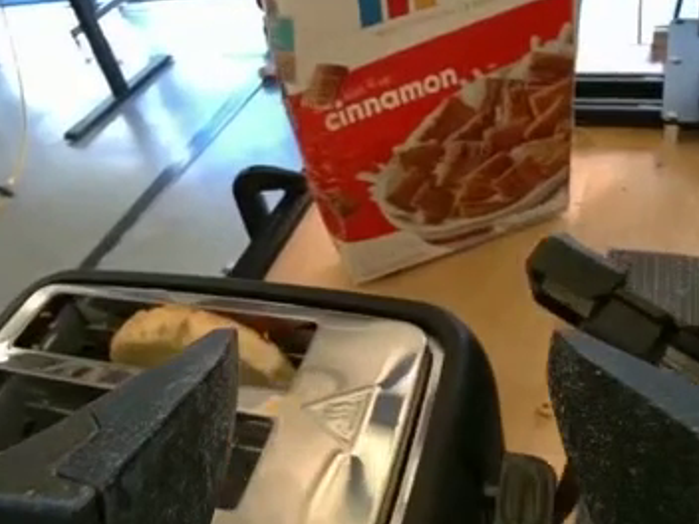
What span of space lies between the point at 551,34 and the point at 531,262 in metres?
0.258

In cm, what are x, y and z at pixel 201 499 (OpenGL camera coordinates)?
(-2.0, -3.2, -8.7)

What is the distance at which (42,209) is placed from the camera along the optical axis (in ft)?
7.977

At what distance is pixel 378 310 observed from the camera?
25.9cm

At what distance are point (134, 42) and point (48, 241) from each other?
5.551 feet

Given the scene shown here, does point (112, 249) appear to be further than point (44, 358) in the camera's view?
Yes

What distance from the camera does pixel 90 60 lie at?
3445 millimetres

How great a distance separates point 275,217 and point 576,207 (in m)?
0.267

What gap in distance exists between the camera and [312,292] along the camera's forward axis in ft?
0.885

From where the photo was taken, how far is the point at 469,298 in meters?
0.496

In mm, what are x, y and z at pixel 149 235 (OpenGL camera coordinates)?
(-685, 92, -2176)

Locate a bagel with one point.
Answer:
(177, 338)

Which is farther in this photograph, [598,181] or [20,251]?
[20,251]

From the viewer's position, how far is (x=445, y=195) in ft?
1.616

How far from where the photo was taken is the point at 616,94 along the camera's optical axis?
0.645 m

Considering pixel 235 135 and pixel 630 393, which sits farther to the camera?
pixel 235 135

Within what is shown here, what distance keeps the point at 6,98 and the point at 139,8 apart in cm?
102.6

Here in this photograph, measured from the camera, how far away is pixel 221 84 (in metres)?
2.953
